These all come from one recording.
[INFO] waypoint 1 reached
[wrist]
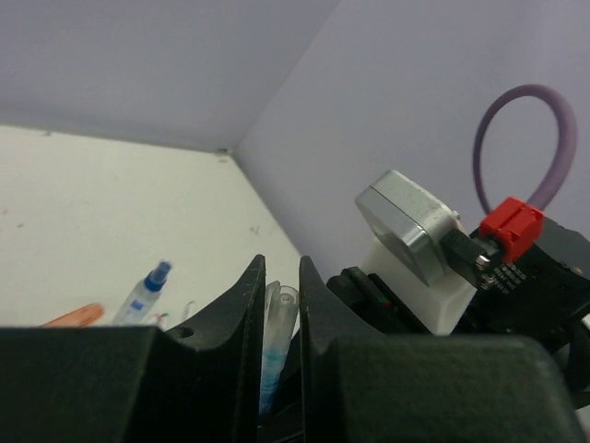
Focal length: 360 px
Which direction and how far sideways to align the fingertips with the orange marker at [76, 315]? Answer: Left by 262 mm.
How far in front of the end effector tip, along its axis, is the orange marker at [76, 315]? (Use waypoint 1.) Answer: ~125 mm.
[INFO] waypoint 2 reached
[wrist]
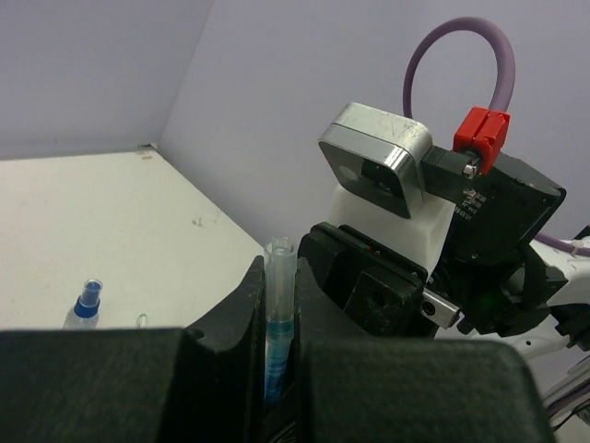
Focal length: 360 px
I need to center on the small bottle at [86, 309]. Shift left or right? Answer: Left.
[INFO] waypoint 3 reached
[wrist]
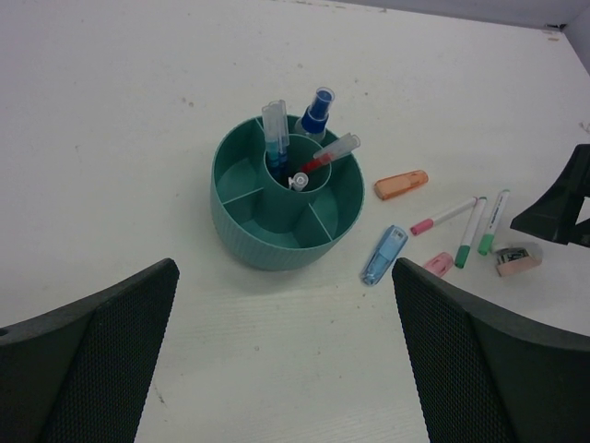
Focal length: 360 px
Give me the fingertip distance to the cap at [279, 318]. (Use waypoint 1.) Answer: ~17 mm.
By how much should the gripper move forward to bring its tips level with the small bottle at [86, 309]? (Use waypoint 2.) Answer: ~100 mm.
